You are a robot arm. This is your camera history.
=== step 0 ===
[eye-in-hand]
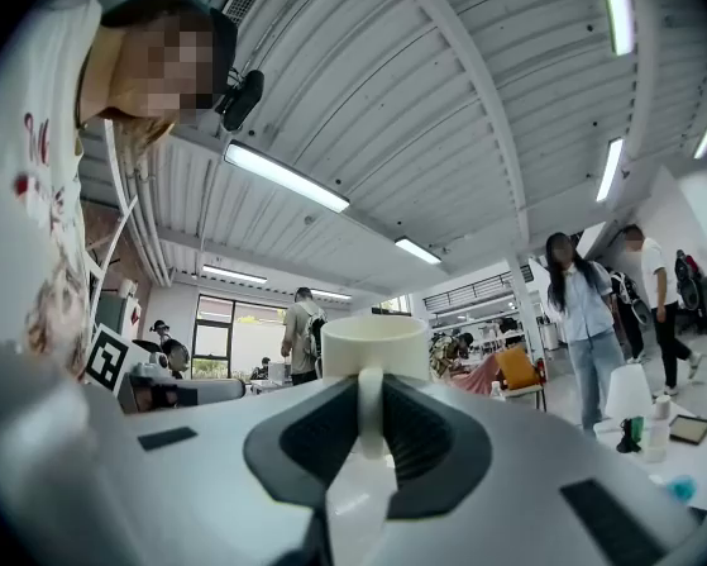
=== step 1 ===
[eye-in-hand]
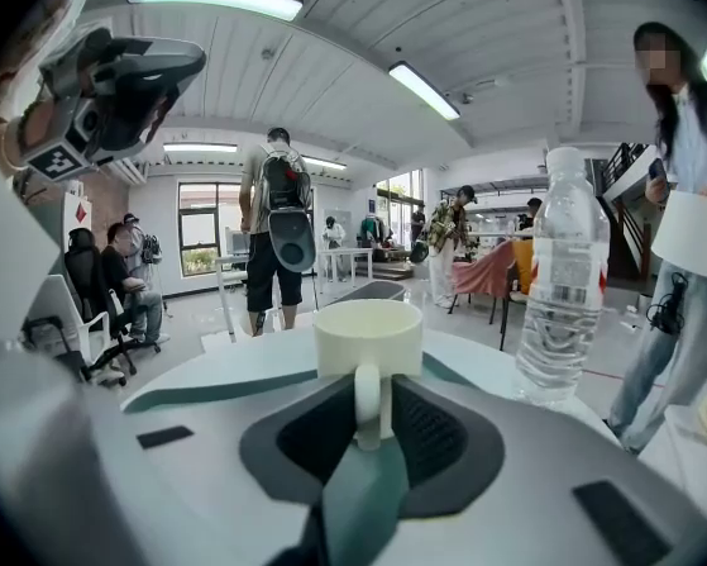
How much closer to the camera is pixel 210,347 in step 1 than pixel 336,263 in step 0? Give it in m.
2.38 m.
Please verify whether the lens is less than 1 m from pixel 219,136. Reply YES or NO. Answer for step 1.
NO.
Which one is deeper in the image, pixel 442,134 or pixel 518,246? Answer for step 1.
Pixel 442,134.
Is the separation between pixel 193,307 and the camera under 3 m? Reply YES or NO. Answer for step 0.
NO.
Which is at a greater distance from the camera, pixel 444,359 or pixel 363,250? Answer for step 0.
Pixel 363,250.
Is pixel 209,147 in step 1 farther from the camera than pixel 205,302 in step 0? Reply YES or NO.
NO.
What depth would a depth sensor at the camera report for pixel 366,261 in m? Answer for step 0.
4.01 m.
